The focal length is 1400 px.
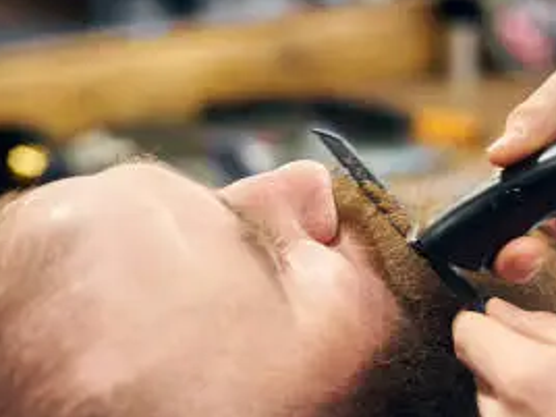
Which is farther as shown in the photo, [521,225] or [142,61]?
[142,61]

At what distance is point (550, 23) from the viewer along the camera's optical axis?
2.50 meters

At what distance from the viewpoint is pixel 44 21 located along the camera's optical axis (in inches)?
96.2

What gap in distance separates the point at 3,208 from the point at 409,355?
0.34 meters

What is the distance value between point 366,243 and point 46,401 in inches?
11.3

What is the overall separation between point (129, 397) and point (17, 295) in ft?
0.36

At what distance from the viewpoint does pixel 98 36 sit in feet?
7.79

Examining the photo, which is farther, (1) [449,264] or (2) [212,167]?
(2) [212,167]

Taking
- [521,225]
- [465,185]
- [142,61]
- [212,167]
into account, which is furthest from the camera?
[142,61]

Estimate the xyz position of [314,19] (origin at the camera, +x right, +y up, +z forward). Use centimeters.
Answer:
(7, 34, 252)

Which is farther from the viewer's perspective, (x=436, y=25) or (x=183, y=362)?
(x=436, y=25)

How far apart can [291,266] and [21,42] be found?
1.33 m

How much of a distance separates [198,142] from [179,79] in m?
0.27

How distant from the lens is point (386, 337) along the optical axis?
1.10 meters

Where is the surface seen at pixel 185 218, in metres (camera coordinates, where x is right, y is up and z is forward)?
(-0.07, -0.01, 1.09)

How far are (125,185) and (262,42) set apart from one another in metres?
1.39

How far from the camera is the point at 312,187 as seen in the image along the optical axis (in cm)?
116

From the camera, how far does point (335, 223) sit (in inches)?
45.1

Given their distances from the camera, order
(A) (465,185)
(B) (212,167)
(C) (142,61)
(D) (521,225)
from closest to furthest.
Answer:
(D) (521,225)
(A) (465,185)
(B) (212,167)
(C) (142,61)

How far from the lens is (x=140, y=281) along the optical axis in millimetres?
1037

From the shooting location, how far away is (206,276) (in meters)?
1.06

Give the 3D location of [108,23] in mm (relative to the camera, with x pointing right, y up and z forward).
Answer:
(-285, 313, 2424)

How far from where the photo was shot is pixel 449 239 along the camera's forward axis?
97 cm
